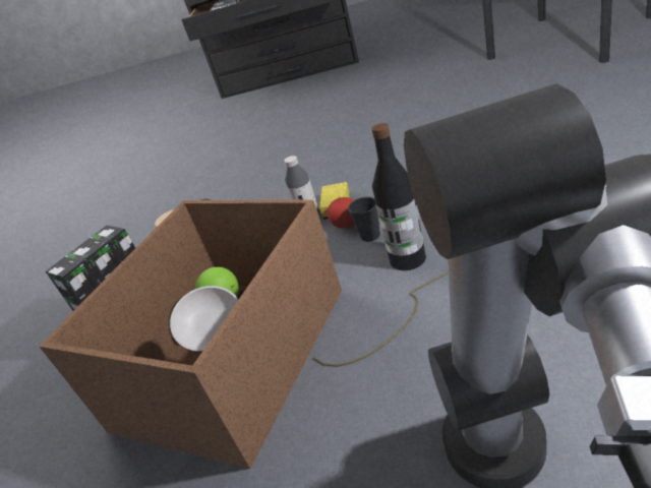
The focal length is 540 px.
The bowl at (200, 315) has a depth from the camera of 0.920 metres.
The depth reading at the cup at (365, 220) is 1.169 metres.
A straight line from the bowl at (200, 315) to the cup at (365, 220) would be 0.424 metres long.
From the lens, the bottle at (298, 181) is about 1.285 metres away.
